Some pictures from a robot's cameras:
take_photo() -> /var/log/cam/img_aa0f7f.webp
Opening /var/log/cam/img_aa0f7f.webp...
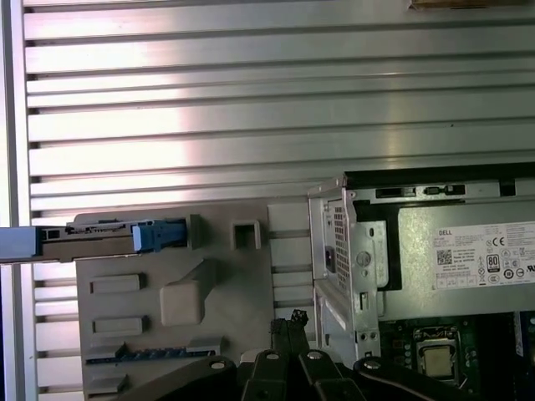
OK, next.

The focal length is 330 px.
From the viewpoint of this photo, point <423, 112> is 38.7 cm away.
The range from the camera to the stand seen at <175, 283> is 23.8 cm.
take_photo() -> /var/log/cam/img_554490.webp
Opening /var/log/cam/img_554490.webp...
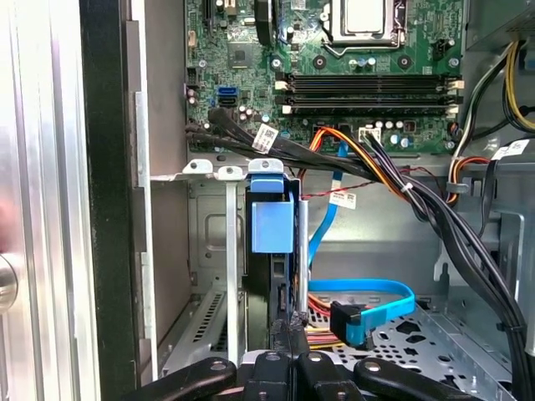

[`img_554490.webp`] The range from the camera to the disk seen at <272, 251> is 17.0 cm.
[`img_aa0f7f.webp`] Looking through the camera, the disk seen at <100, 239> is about 22.4 cm away.
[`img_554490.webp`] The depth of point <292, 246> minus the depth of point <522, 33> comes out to -8.7 cm.
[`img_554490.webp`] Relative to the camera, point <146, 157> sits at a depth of 15.6 cm.
